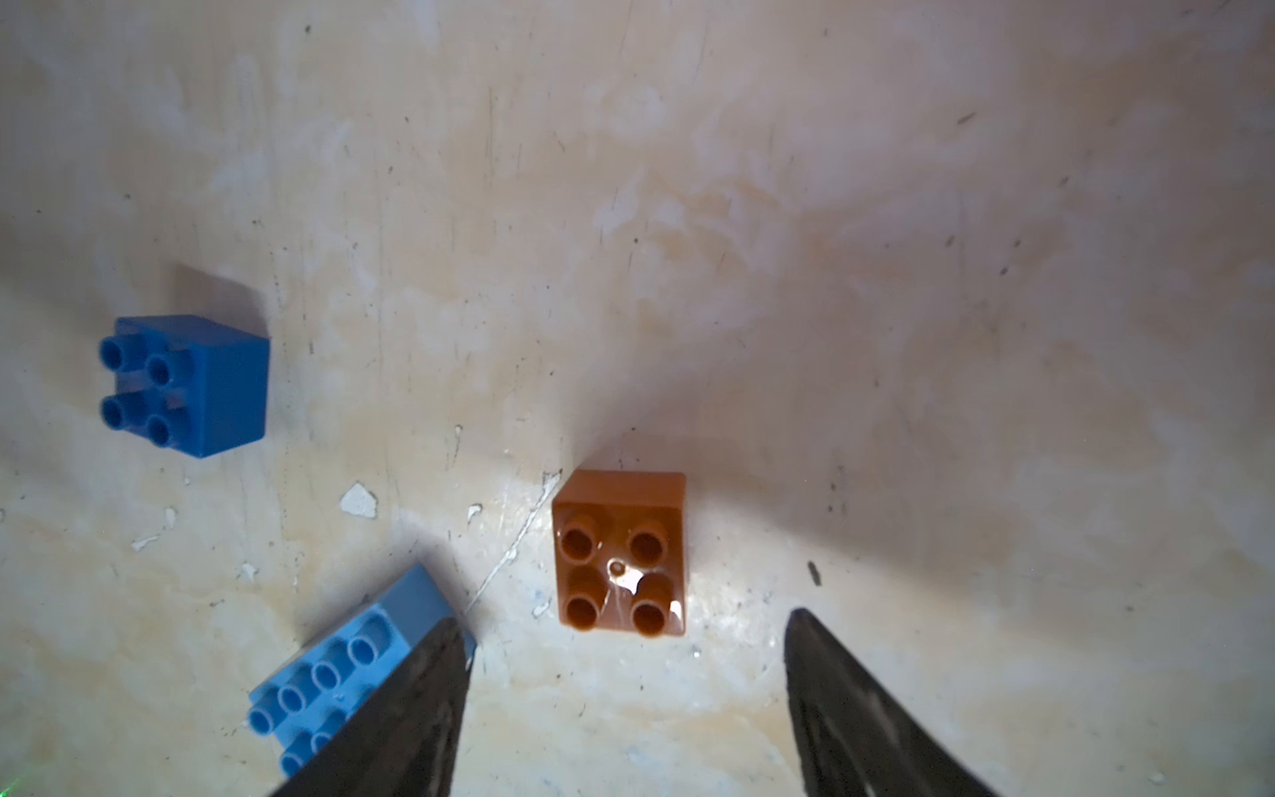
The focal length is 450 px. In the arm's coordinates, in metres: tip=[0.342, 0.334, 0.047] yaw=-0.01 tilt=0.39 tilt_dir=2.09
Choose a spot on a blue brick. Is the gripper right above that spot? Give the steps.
Blue brick: at (188, 366)
Spot straight below the gripper: (633, 611)
Offset right in the picture ~ -0.124 m
Offset up in the picture ~ 0.051 m
Picture right, in the arm's axes = (cos(yaw), sin(yaw)) = (cos(-0.01), sin(-0.01)) = (1.000, -0.010)
Picture up, in the arm's axes = (-sin(yaw), cos(yaw)) = (0.010, 1.000)
Move = offset right * picture right + offset up * picture up = -0.124 * (1.000, -0.010) + 0.051 * (0.010, 1.000) = (-0.123, 0.052) m
Target = tip + move = (0.342, 0.334) + (-0.123, 0.052) = (0.219, 0.386) m
Distance to move = sqrt((-0.123)**2 + 0.052**2) = 0.134 m
Lined up (within 0.02 m)? 0.134 >= 0.02, so no
